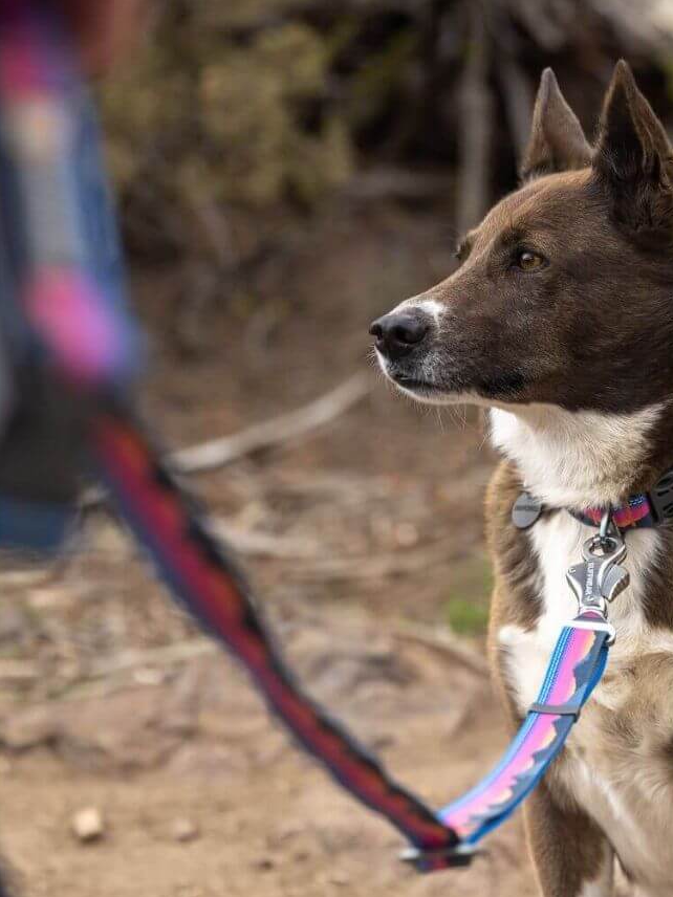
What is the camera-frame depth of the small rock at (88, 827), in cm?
417.2
